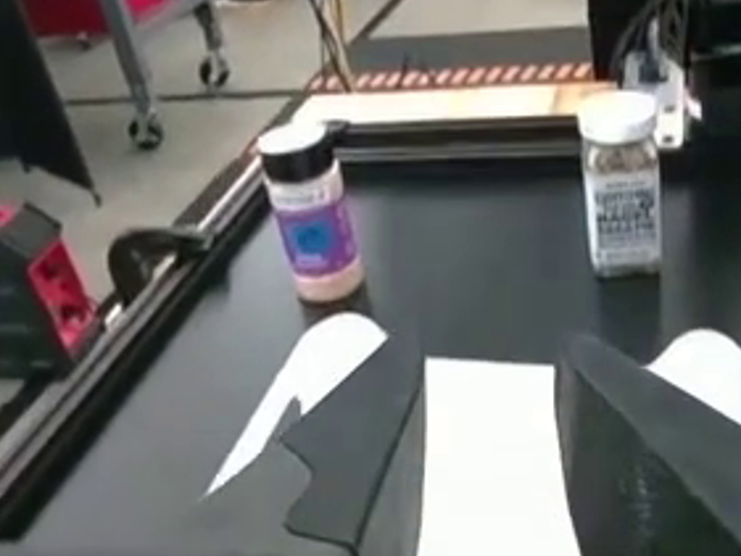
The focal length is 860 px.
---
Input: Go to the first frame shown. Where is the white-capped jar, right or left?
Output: right
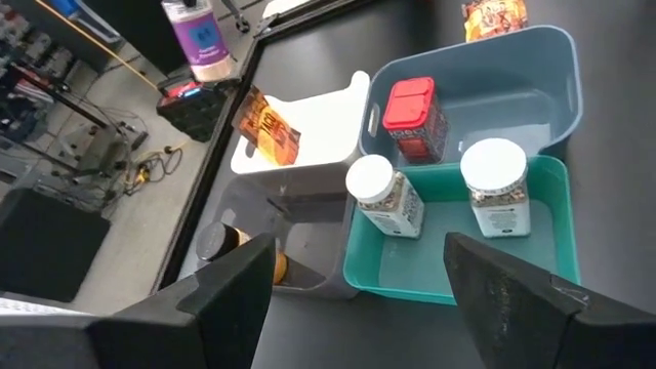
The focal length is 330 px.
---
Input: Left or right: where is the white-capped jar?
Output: right
